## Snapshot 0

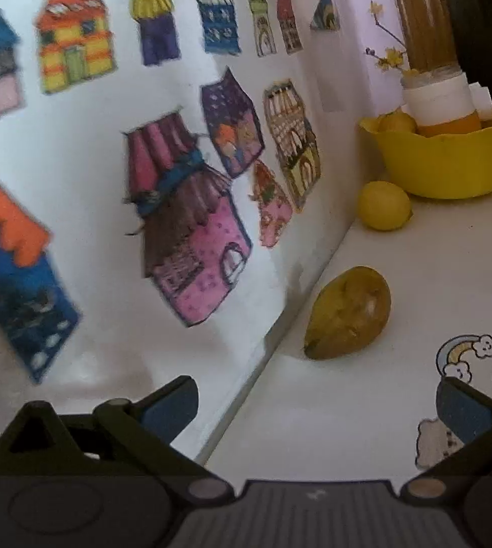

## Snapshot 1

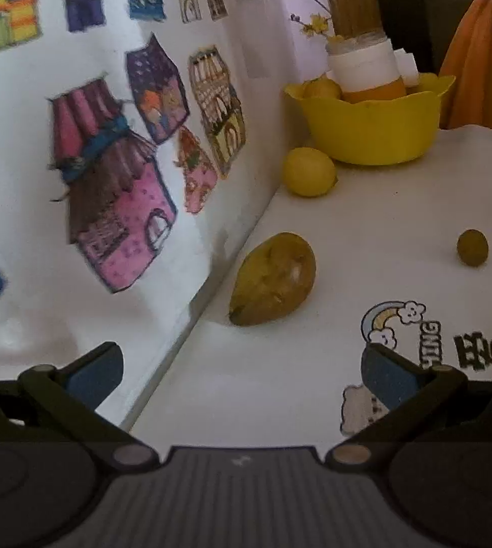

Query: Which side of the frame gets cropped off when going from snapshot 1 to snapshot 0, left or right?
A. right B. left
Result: A. right
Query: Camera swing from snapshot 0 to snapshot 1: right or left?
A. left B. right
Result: B. right
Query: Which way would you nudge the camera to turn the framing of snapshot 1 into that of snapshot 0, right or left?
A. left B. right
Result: A. left
